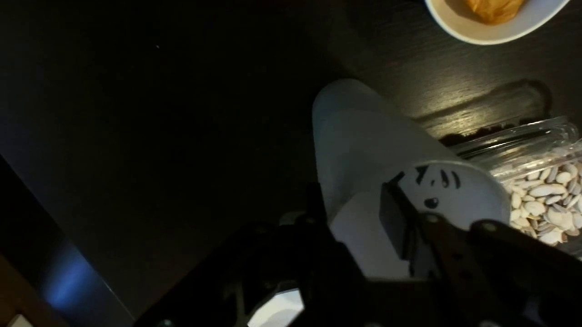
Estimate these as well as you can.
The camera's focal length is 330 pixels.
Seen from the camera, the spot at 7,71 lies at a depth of 28.8 centimeters.
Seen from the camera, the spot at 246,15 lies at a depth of 27.5 centimeters.
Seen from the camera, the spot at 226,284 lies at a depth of 9.2 centimeters.
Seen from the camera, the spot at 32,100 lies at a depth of 30.2 centimeters.
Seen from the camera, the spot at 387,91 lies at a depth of 31.4 centimeters.
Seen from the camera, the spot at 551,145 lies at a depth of 32.4 centimeters.
